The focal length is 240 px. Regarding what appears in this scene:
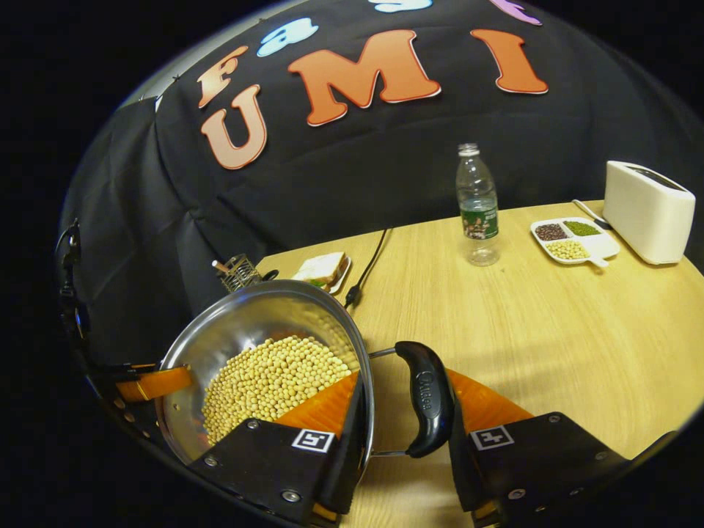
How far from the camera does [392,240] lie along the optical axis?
0.56 meters

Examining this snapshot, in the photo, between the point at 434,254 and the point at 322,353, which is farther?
the point at 434,254

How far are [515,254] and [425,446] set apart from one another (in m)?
0.39

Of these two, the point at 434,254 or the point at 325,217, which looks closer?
the point at 434,254

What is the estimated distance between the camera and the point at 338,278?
46.3 cm

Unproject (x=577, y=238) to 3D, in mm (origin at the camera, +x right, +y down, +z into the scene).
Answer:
(393, -57, 269)

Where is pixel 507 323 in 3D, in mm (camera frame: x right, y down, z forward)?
(195, 87, 242)

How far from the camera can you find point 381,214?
0.66 m

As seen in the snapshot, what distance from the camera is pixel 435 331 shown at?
0.944ft

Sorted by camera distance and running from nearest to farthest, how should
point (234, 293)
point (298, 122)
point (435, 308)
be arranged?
1. point (234, 293)
2. point (435, 308)
3. point (298, 122)

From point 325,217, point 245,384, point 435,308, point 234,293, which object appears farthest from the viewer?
point 325,217

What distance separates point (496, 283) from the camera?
1.015 feet

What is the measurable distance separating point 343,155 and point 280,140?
206 mm

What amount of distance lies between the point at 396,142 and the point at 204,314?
578 mm

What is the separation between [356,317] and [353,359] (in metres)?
0.21

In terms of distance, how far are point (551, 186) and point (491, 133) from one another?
24.1cm

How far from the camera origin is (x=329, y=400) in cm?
9.8

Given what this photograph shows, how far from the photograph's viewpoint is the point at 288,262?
65.9 centimetres

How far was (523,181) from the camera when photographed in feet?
1.52

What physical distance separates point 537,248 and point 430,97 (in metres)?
0.47

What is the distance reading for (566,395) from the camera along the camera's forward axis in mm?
122

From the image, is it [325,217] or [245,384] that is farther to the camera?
[325,217]

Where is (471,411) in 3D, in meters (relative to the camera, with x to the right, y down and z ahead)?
(0.047, 0.073, 0.073)
